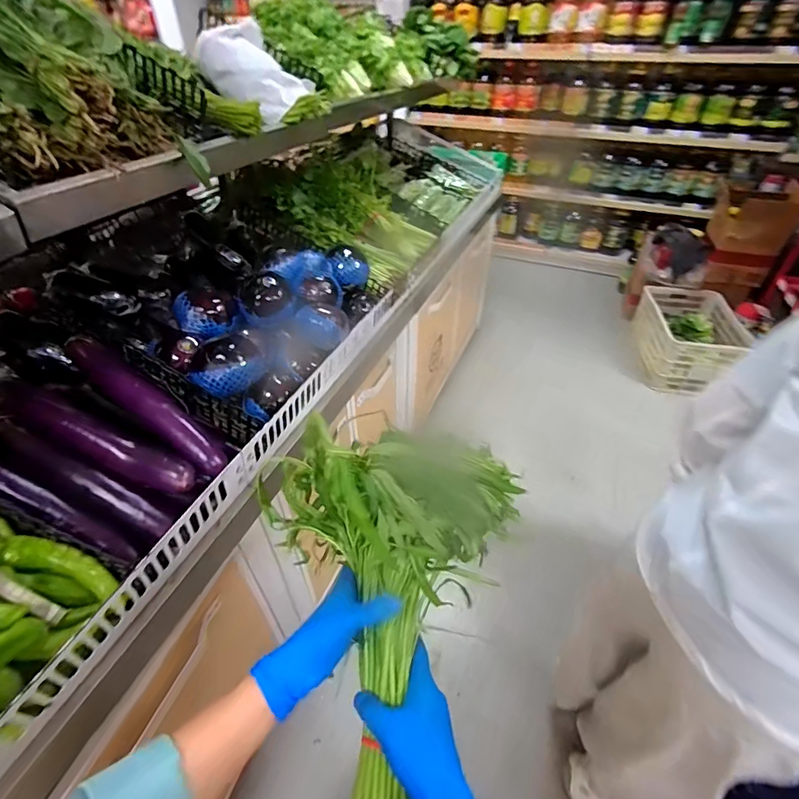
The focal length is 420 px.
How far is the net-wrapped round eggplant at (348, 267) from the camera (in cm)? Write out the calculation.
Edges: (348, 245), (348, 289)
Real span ≈ 11.5 cm
Span in pixels = 289 - 245 = 44 px
Distance from the camera = focal length · real span / span in pixels = 420 · 11.5 / 44 = 109.8 cm
